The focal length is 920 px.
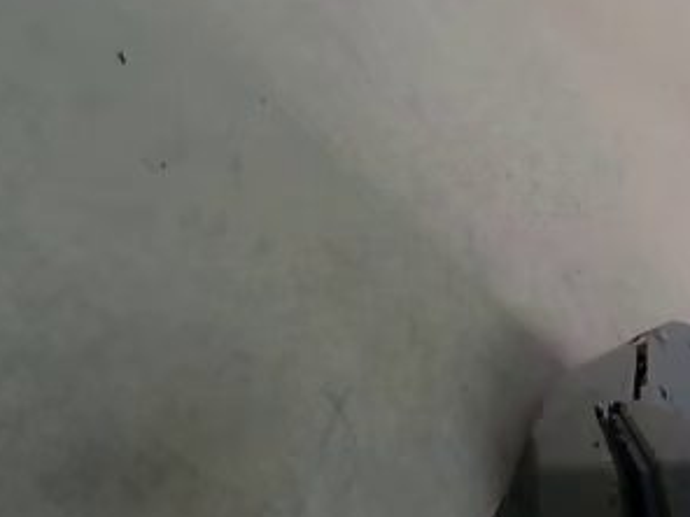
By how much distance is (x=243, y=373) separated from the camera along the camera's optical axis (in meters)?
0.156

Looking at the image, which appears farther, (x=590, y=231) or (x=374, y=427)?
(x=590, y=231)

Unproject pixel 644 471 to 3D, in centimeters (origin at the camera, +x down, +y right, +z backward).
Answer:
(1.8, 2.5, -7.2)

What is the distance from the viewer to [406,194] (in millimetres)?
225

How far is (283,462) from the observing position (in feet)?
0.497

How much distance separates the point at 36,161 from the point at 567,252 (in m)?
0.169

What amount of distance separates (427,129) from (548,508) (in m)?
0.189

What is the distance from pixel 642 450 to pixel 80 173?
0.108 m

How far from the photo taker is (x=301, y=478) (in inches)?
6.00

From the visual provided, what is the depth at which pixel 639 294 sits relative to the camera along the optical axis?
0.984ft

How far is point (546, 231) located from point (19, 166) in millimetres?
165

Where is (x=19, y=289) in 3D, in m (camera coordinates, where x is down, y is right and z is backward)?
(0.005, -0.044, -0.136)

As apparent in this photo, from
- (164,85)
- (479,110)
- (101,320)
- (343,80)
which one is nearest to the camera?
(101,320)

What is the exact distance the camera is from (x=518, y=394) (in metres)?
0.214

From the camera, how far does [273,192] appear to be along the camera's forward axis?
7.39 inches

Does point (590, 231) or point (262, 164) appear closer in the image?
point (262, 164)

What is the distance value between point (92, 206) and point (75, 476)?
0.047 meters

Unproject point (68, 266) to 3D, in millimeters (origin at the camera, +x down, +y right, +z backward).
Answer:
(2, -40, -144)

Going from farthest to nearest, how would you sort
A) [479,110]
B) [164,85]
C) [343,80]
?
1. [479,110]
2. [343,80]
3. [164,85]

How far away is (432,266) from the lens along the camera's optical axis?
0.710 ft

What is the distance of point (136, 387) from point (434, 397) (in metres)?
0.071

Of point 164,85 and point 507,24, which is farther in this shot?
point 507,24

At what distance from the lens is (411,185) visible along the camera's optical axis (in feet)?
0.747
